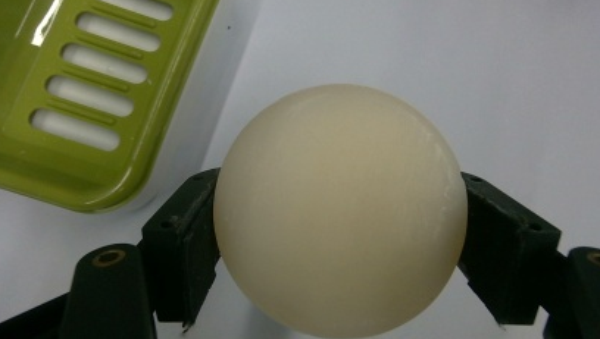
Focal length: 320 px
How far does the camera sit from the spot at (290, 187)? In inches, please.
2.9
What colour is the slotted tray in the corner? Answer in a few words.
Olive green
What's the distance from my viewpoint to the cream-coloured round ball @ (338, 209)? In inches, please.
2.9
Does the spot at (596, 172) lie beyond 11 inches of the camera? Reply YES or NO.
NO
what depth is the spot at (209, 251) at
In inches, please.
3.2
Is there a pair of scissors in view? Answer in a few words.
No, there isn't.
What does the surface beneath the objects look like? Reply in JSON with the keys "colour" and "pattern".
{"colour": "white or pale grey", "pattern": "plain"}
